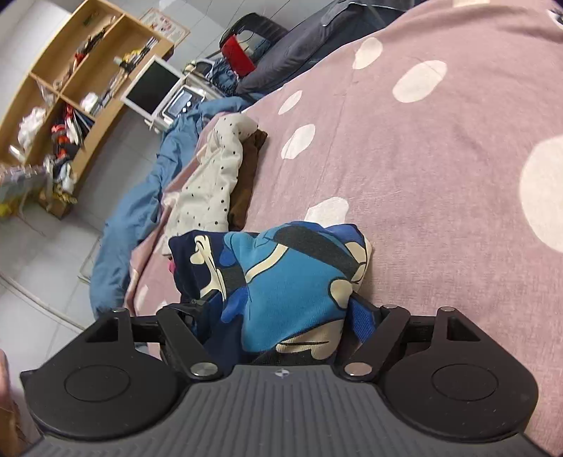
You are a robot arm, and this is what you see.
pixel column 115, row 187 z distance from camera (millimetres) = 1625
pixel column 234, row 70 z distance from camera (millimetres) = 1689
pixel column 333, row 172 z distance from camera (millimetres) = 265
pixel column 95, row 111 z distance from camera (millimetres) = 1243
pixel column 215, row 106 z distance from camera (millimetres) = 916
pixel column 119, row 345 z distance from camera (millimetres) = 59
